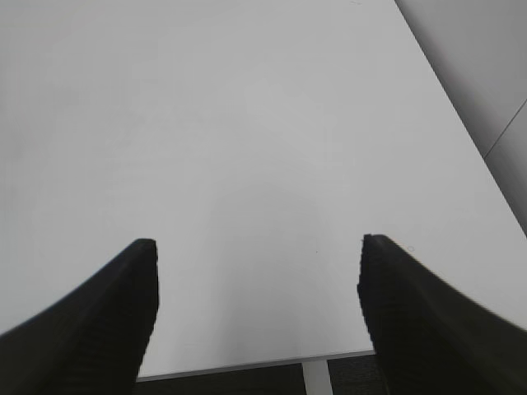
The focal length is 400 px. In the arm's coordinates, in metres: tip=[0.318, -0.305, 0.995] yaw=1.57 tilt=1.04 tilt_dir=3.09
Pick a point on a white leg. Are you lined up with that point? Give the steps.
White leg: at (314, 378)
Going straight down, the gripper lands at: (233, 388)
Error right in the picture ≈ 0.065 m
Error up in the picture ≈ 0.009 m
Picture right, in the arm's axes = (cos(yaw), sin(yaw)) = (cos(1.57), sin(1.57)) = (0.001, 1.000)
Picture up, in the arm's axes = (-sin(yaw), cos(yaw)) = (-1.000, 0.001)
Move = error right × picture right + error up × picture up = 0.065 × (0.001, 1.000) + 0.009 × (-1.000, 0.001) = (-0.009, 0.065) m
Goal = tip + move = (0.318, -0.305) + (-0.009, 0.065) = (0.309, -0.240) m
Distance to move = √((-0.009)² + 0.065²) = 0.066 m
Lined up (within 0.02 m)? 0.066 ≥ 0.02, so no
